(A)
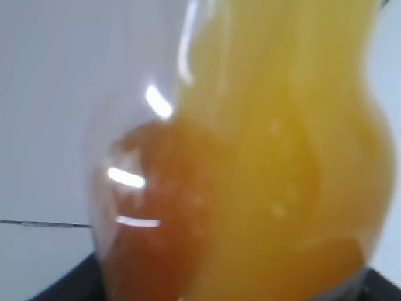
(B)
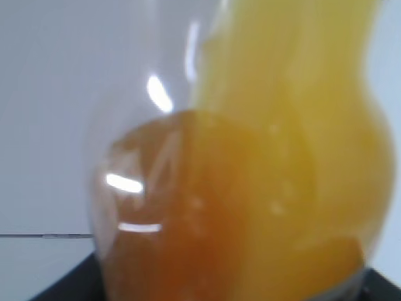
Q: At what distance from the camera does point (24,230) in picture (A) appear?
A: Close to 367 mm.
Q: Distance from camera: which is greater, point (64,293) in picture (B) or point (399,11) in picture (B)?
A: Probably point (399,11) in picture (B).
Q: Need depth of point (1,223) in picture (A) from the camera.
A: I'd say 361 mm.
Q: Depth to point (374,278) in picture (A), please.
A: Roughly 84 mm from the viewpoint.
